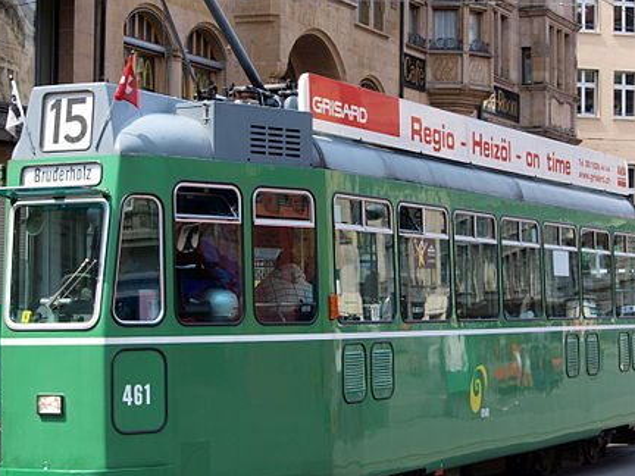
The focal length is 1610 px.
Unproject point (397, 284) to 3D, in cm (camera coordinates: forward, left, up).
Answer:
(1325, -66, -38)

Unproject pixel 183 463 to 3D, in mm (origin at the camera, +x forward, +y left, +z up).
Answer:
(11026, 911, -1529)

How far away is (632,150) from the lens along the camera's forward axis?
5957 cm

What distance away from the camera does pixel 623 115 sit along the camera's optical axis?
59.5 m

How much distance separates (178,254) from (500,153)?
18.3 ft

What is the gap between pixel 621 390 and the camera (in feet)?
61.9

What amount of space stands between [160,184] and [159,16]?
586 inches

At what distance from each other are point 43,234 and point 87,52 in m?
12.9

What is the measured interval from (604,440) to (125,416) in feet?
31.1

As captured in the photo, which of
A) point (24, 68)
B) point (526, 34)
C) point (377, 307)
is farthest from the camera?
point (526, 34)

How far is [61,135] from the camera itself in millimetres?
11344

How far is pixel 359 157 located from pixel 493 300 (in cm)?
288

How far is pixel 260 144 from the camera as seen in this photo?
11.8 metres

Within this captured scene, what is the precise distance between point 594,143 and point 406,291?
47.0m

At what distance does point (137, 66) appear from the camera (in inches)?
988

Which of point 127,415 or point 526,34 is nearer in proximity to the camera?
point 127,415

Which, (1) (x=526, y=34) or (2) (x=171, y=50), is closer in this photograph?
(2) (x=171, y=50)

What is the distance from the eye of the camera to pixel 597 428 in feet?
59.3

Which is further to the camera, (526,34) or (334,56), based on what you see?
(526,34)

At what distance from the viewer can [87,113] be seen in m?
11.3

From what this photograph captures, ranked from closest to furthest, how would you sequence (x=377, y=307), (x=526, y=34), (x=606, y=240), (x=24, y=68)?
(x=377, y=307) → (x=606, y=240) → (x=24, y=68) → (x=526, y=34)

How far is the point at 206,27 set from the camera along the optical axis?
1057 inches

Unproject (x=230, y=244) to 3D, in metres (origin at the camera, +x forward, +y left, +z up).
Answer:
(11.52, 0.62, -0.05)
